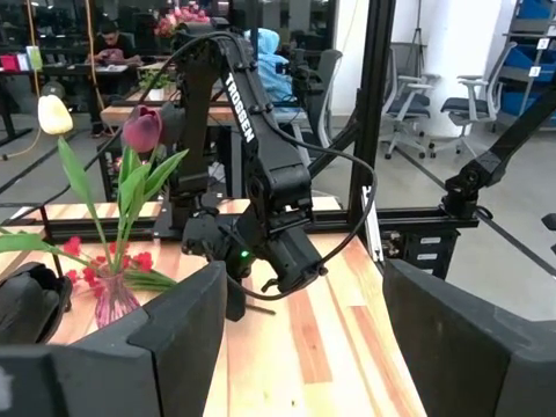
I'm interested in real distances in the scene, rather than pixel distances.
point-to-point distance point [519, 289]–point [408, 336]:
238 centimetres
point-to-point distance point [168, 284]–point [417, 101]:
401 centimetres
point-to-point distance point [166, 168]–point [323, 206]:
52 centimetres
